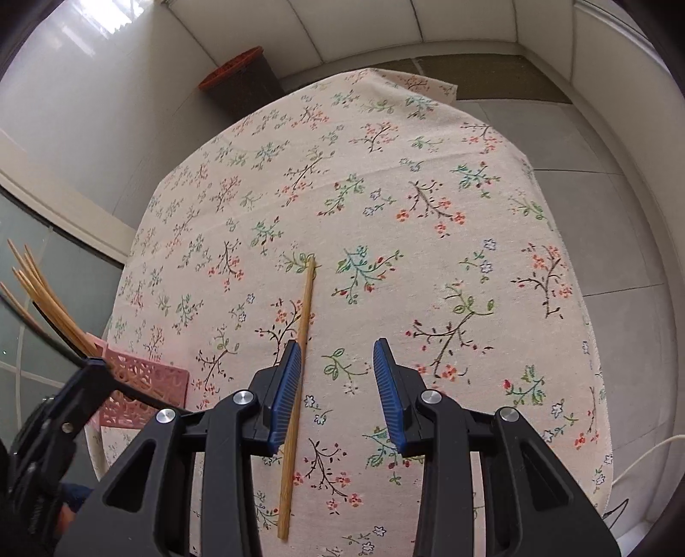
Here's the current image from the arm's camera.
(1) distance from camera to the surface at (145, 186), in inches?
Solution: Measured from the camera, the surface at (145, 186) is 21.3 in away.
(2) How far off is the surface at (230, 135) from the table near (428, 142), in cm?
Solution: The table near (428, 142) and the surface at (230, 135) sit about 32.0 cm from each other.
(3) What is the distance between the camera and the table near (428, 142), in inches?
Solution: Relative to the camera, the table near (428, 142) sits at a depth of 8.7 in.
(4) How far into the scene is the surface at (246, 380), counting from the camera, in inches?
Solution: The surface at (246, 380) appears at a camera distance of 7.9 in.
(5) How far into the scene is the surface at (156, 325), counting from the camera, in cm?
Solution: The depth of the surface at (156, 325) is 27.6 cm.
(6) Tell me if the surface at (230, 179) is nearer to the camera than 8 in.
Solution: No
